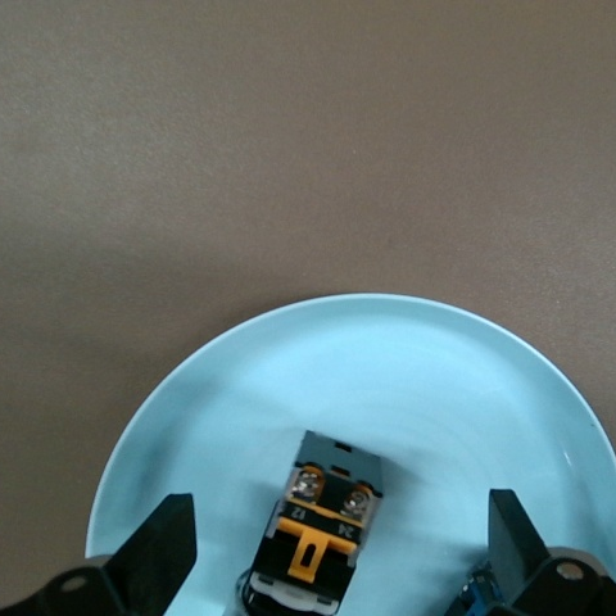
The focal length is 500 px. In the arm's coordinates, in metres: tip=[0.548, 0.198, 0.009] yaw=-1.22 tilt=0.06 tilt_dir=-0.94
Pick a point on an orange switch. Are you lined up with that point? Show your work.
Orange switch: at (320, 534)
Going straight down, the gripper lands at: (345, 501)
Error right in the image ~ -0.008 m
Error up in the image ~ -0.004 m
Image right, in the arm's axes = (cos(yaw), sin(yaw)) = (cos(-1.22), sin(-1.22)) = (0.344, -0.939)
Image up, in the arm's axes = (-sin(yaw), cos(yaw)) = (0.939, 0.344)
Move = error right * image right + error up * image up = -0.008 * (0.344, -0.939) + (-0.004) * (0.939, 0.344) = (-0.007, 0.006) m
Goal = tip + move = (0.548, 0.198) + (-0.007, 0.006) = (0.541, 0.204) m
Length of the move = sqrt((-0.007)**2 + 0.006**2) = 0.009 m
Lined up (within 0.02 m)? 0.009 < 0.02, so yes
